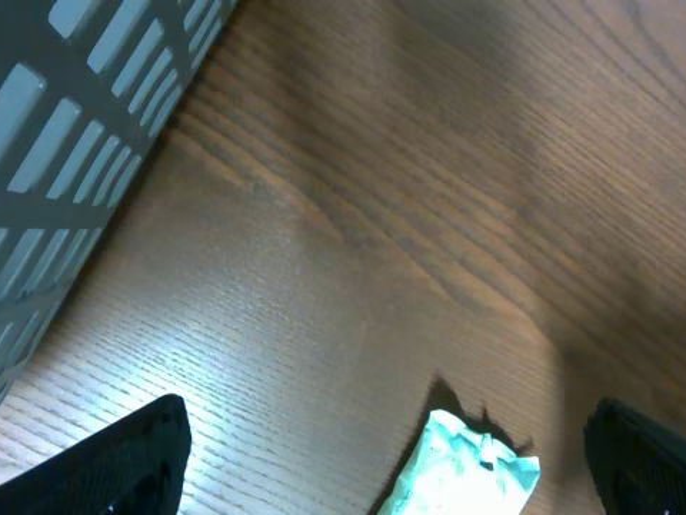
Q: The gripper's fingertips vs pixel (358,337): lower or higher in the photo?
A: lower
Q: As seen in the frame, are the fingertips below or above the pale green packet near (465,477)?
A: above
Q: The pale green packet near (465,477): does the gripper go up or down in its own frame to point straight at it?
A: down
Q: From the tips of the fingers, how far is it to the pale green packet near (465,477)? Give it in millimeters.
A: 199 millimeters
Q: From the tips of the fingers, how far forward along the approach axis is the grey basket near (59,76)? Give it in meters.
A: 0.043 meters
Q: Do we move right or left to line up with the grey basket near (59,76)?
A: left
